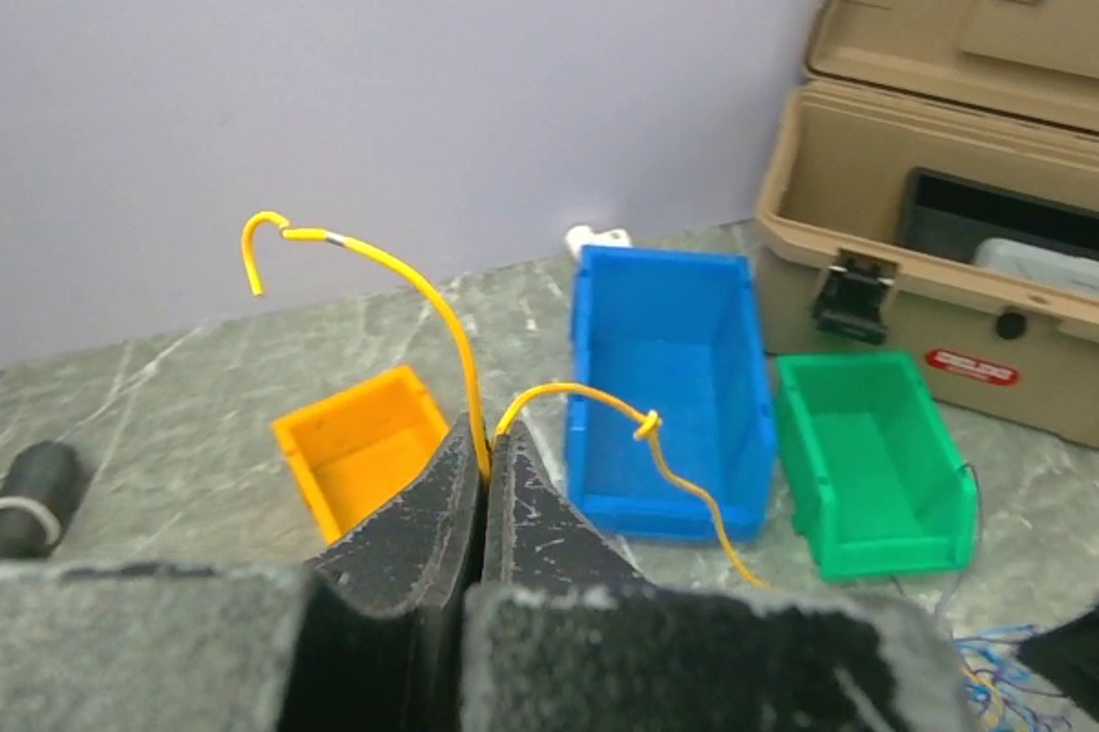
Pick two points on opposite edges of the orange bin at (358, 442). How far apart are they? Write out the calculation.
True size ~ 12.2 cm
Edges: (297, 484), (441, 412)
Size in the image = sqrt((441 - 297)**2 + (484 - 412)**2) = 161 px
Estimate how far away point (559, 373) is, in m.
0.760
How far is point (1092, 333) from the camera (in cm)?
59.5
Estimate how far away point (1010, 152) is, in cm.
74.1
